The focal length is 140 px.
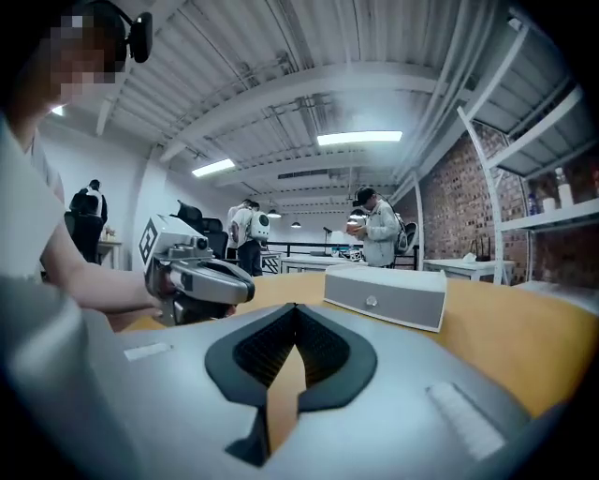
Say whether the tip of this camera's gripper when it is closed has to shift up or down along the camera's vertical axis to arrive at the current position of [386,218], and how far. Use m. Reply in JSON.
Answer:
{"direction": "up", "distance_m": 0.229}

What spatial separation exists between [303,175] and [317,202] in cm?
118.4

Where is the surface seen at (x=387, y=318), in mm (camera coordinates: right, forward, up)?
(157, 210, -145)

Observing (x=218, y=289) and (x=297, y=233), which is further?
(x=297, y=233)

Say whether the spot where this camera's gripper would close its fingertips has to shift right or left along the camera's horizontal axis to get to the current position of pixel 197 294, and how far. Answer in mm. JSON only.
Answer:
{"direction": "left", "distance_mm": 119}

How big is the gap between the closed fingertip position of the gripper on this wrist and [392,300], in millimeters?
203

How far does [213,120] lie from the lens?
1.771 meters

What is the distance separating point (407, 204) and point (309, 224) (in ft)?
9.907

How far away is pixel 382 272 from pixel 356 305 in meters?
0.111

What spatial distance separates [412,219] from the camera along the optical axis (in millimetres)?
2791

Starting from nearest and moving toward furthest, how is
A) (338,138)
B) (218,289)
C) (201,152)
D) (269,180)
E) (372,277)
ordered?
(218,289), (372,277), (338,138), (201,152), (269,180)

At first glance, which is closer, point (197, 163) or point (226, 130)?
point (226, 130)

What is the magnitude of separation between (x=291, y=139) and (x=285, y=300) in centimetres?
338.9

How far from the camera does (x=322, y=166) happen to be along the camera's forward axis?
324.0cm

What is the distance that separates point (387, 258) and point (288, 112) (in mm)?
2834

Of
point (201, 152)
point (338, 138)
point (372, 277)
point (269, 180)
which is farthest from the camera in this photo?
point (269, 180)

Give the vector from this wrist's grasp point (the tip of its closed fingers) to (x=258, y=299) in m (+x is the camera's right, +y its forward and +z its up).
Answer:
(-0.104, 0.243, -0.112)

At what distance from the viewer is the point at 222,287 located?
0.474ft

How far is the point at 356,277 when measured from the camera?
27.8 cm

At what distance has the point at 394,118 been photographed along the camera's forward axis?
1.683 meters

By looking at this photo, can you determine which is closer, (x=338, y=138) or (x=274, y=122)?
(x=338, y=138)

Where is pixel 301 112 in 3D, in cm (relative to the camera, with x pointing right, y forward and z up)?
(2.3, 209.5, 227.0)

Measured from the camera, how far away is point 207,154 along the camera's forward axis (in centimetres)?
300.1

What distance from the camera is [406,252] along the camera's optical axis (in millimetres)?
1210

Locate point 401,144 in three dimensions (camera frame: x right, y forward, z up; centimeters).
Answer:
(206.7, 224.0, 190.2)

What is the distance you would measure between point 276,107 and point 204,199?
335.8cm

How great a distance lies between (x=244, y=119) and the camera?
7.143 ft
